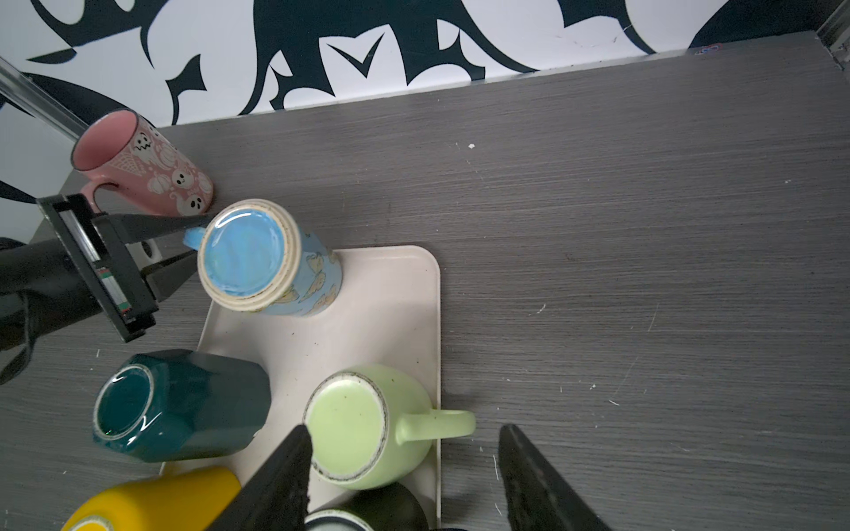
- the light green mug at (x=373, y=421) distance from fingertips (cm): 9.5
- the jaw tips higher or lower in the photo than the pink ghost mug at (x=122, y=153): lower
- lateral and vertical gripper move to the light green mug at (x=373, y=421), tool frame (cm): 1.8 to the left and 7.1 down
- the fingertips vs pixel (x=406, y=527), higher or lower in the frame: higher
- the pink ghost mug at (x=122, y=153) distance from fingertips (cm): 42.2
